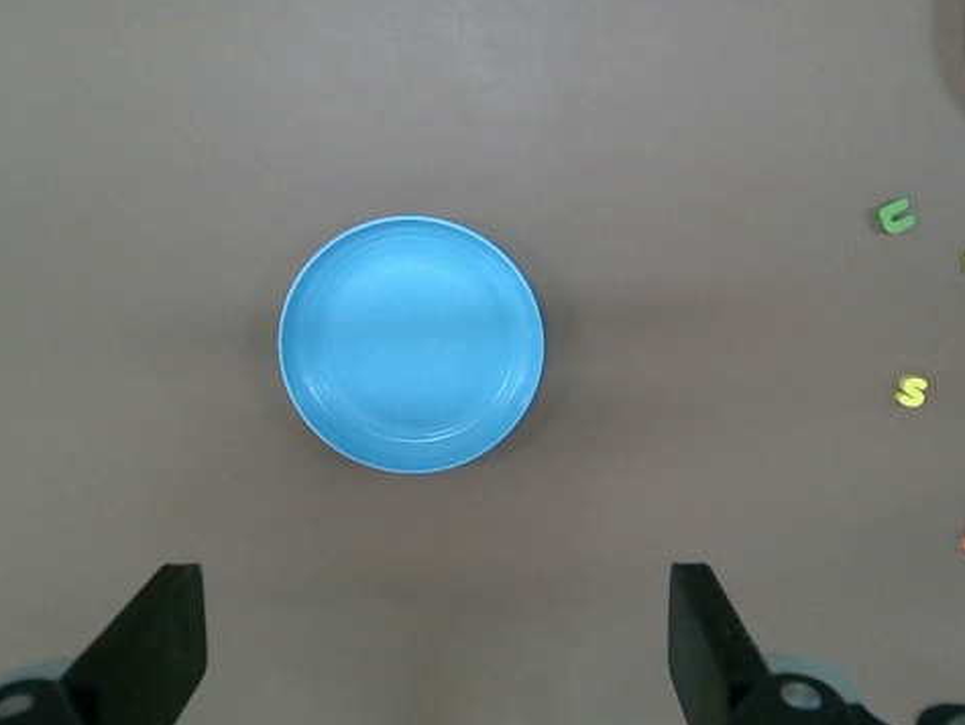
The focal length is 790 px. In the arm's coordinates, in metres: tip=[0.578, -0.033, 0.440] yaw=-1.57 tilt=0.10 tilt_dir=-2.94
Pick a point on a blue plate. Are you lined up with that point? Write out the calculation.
Blue plate: pixel (412, 345)
Going straight down, the gripper lands at: (462, 254)
Gap right in the image ≈ -0.040 m
Gap up in the image ≈ -0.071 m
Image right, in the arm's axes = (cos(yaw), sin(yaw)) = (cos(-1.57), sin(-1.57)) = (0.001, -1.000)
Image up, in the arm's axes = (-sin(yaw), cos(yaw)) = (1.000, 0.001)
Move = gap right * image right + gap up * image up = -0.040 * (0.001, -1.000) + (-0.071) * (1.000, 0.001) = (-0.071, 0.040) m
New position = tip + move = (0.578, -0.033) + (-0.071, 0.040) = (0.507, 0.007) m
Distance to move = sqrt((-0.071)^2 + 0.040^2) = 0.081 m
Lined up (within 0.02 m)? 0.081 >= 0.02, so no
